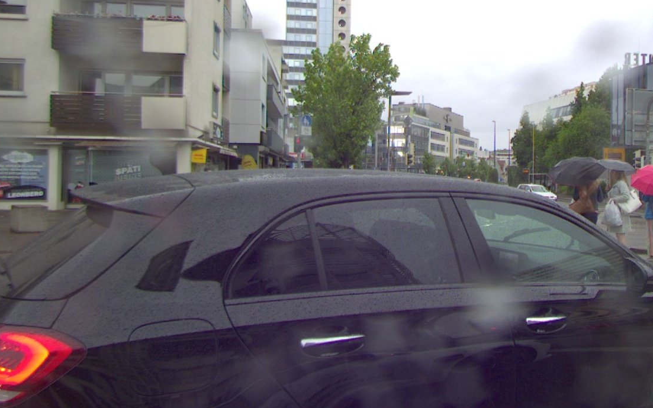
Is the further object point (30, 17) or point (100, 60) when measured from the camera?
point (100, 60)

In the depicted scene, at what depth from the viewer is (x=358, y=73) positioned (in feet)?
98.1

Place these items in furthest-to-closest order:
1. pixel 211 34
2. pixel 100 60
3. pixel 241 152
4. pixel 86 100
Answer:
pixel 241 152 > pixel 211 34 > pixel 100 60 > pixel 86 100

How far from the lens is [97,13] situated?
22.2m

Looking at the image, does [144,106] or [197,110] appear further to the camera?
[197,110]

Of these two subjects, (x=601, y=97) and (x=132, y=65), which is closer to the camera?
(x=132, y=65)

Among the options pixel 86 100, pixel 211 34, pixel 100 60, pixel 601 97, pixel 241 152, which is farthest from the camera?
pixel 601 97

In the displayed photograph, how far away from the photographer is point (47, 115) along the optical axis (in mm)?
22373

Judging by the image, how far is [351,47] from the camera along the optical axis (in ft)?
105

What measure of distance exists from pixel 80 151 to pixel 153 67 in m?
4.20

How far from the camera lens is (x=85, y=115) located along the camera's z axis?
73.5ft

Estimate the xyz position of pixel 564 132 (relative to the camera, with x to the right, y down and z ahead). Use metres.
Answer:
(28.30, -8.16, 66.23)

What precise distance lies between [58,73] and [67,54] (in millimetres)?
1178

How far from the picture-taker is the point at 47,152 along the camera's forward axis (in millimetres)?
22754

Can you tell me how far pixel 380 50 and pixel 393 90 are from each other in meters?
2.38

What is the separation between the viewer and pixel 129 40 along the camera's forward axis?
22466 millimetres

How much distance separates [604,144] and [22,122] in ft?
175

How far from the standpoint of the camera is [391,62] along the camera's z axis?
30.7 meters

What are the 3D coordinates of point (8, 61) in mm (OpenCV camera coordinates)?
(-11604, -5111, 22760)

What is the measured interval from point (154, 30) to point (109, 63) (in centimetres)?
303

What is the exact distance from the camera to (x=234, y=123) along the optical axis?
3267 centimetres

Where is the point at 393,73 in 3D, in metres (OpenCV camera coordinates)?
(3.79, -7.04, 32.04)

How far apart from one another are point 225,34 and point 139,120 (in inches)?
455
